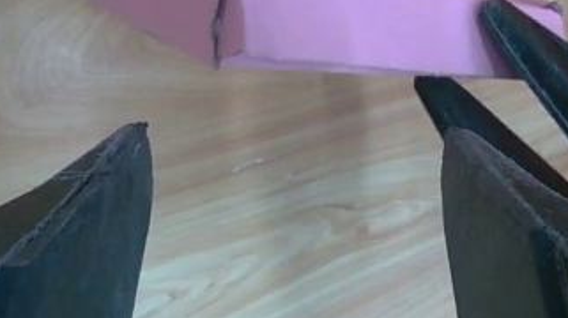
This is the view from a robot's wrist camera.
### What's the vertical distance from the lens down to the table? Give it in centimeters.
approx. 23.1 cm

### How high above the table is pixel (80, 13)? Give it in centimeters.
approx. 0.0 cm

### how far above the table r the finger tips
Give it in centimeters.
approx. 11.2 cm

